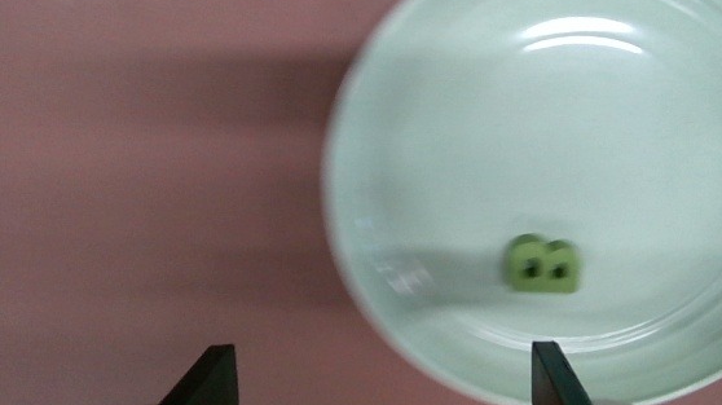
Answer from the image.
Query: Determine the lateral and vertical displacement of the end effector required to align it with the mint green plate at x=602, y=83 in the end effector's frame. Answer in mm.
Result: right 85 mm and up 89 mm
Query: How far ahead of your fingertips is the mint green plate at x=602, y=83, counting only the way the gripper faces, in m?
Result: 0.046 m
